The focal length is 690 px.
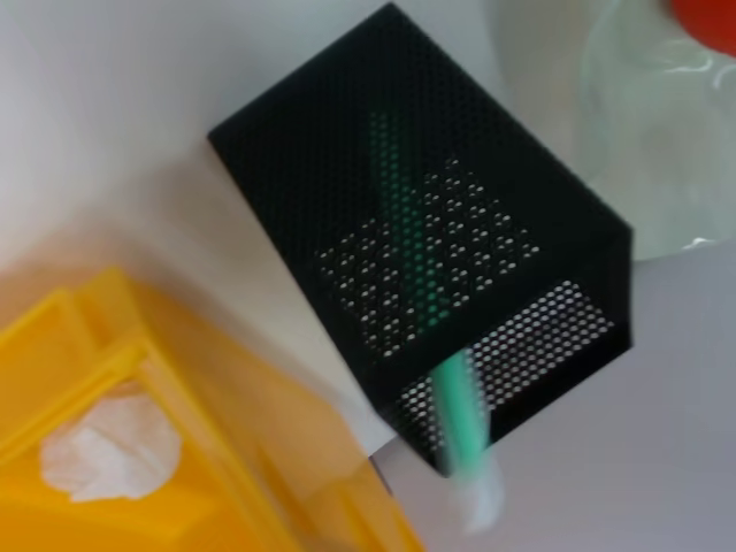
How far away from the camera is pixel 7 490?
0.29 meters

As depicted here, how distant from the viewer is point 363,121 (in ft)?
0.65

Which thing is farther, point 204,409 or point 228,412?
point 228,412

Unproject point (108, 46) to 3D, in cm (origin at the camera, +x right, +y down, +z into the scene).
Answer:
(-6.9, -6.0, 18.3)

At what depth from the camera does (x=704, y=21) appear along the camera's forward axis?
26.3cm

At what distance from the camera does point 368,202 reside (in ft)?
0.60

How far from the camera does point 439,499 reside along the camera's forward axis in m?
0.43

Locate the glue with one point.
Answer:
(443, 368)

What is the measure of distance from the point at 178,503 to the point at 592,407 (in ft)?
0.79

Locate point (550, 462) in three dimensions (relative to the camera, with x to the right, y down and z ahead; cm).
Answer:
(10.3, 11.0, 41.5)

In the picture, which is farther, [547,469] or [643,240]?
[547,469]

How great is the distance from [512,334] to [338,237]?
0.244ft

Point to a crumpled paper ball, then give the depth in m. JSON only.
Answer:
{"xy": [109, 442], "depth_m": 0.224}

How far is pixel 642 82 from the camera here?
301mm

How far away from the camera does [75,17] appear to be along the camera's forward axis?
0.17m

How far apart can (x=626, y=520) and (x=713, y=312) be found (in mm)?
130

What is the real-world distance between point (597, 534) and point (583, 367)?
0.709ft

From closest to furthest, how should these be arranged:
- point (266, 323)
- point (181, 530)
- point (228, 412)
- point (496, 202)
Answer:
1. point (496, 202)
2. point (228, 412)
3. point (266, 323)
4. point (181, 530)

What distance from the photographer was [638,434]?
0.40m
